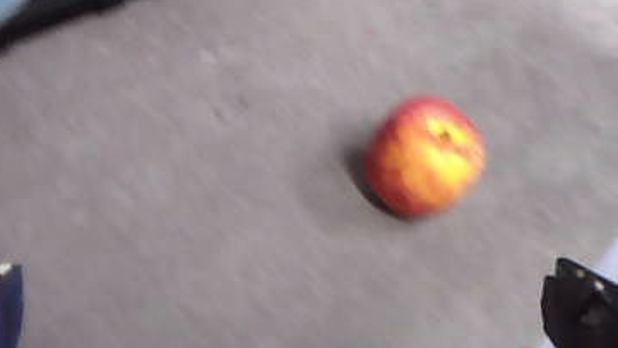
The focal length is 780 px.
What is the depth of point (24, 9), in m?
0.522
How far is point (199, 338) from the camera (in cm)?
42.0
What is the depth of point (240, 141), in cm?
52.8
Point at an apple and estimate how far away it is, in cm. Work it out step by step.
Pixel: (425, 156)
Edges: (381, 200), (465, 116)
Size in the image = √((465 - 381)² + (200 - 116)²) = 119 px
Physical size ≈ 8.0 cm
Distance from the camera = focal length × physical size / size in the image = 780 × 8.0 / 119 = 52.4 cm
